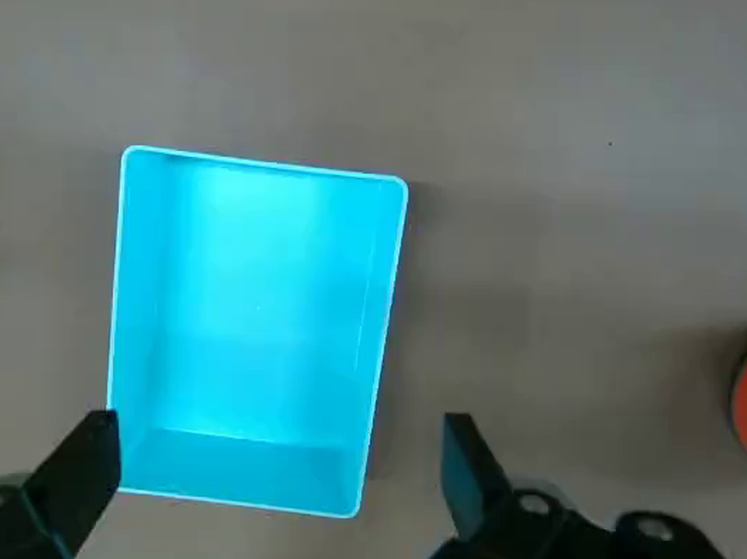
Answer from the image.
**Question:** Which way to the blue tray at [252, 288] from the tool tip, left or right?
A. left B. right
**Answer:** A.

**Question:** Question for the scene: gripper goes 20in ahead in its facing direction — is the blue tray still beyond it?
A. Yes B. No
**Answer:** B.

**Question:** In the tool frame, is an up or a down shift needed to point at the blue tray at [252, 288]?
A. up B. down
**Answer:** B.

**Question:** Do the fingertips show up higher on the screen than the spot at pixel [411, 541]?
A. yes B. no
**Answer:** A.

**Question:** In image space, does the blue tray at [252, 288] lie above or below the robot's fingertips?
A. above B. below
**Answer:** A.

